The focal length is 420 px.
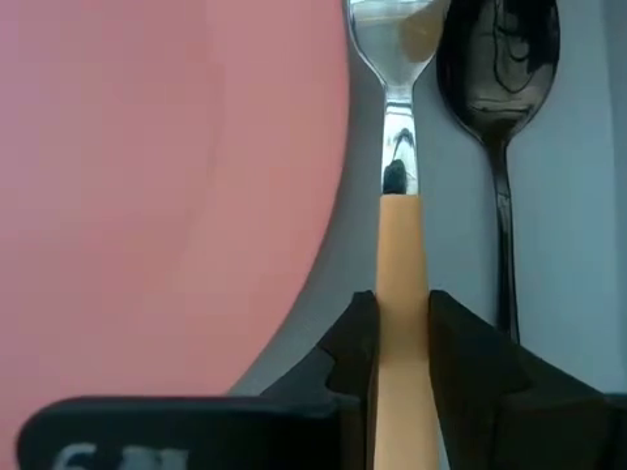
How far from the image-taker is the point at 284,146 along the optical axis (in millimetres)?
130

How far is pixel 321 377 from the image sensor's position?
0.064 meters

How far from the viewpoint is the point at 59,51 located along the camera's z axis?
0.143m

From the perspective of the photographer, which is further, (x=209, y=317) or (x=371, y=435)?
(x=209, y=317)

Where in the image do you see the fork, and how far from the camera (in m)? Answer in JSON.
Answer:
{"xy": [395, 195], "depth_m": 0.101}

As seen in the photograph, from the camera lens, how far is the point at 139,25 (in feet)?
0.460

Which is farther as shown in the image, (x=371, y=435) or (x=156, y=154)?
(x=156, y=154)

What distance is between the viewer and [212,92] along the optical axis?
13.8 cm

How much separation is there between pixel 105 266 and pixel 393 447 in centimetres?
10.7

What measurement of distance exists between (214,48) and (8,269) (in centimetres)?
9.9

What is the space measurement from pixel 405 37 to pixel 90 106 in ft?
0.334

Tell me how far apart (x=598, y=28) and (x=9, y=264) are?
20.9cm

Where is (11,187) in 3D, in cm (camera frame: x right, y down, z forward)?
(-9.7, -1.5, 14.7)

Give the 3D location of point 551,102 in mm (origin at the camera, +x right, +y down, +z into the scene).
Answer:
(79, -44, 133)

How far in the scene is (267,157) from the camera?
0.132 m

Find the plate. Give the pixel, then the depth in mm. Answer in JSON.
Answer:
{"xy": [131, 170], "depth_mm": 143}

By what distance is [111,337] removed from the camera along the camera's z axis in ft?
0.467

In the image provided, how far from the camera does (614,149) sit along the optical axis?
130 mm

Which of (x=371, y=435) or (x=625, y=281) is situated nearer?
(x=371, y=435)
